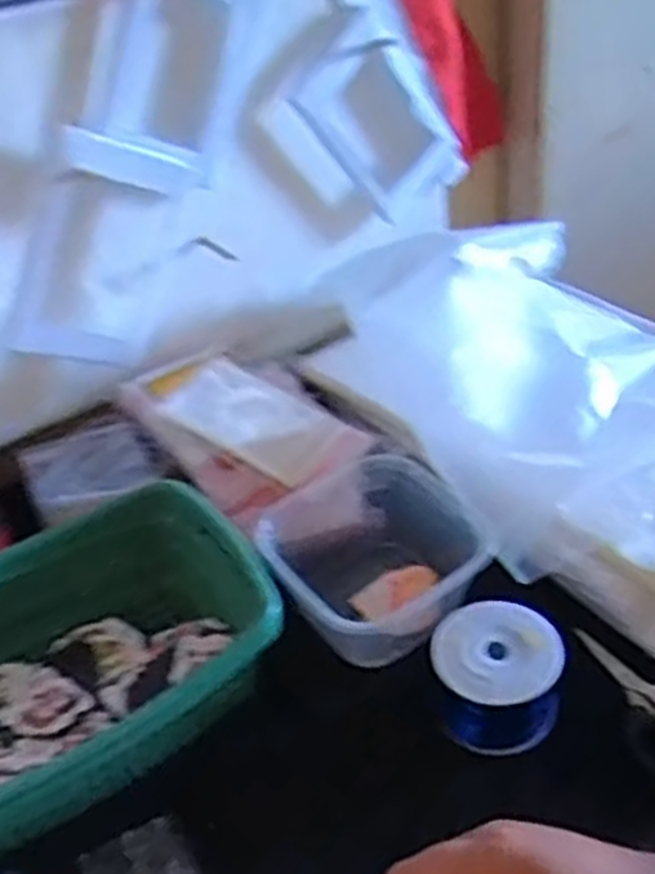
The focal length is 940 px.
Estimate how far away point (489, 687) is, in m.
0.495
